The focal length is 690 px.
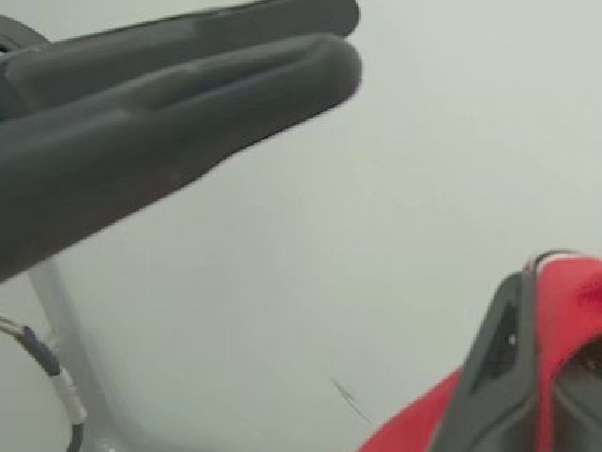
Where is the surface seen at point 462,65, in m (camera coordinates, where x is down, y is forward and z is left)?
(-0.130, 0.549, -0.127)

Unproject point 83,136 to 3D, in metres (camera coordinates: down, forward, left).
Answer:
(-0.012, 0.112, 0.029)

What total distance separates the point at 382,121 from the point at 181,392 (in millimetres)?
461

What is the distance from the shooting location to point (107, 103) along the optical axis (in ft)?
0.371

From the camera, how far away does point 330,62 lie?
0.113 metres

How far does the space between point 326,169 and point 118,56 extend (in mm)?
501

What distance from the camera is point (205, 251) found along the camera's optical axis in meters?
0.784

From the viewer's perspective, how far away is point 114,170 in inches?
4.43

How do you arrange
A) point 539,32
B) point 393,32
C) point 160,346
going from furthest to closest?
point 160,346 → point 393,32 → point 539,32

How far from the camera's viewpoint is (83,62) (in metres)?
0.165

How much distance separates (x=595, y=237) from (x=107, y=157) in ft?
1.660

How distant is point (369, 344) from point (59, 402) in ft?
1.328

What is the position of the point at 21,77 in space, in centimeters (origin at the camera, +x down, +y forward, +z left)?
(-3.1, 16.9, 5.6)

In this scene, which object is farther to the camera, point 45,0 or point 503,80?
point 45,0

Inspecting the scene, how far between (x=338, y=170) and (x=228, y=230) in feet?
0.510

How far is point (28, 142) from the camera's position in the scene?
0.112 m

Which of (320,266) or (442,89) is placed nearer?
(442,89)

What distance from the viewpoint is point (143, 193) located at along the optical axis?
0.379ft

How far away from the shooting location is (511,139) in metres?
0.551

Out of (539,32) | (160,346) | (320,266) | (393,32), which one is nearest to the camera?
(539,32)

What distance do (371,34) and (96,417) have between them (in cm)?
61.2

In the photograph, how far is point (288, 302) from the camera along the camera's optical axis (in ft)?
2.475

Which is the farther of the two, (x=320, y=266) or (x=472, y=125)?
(x=320, y=266)
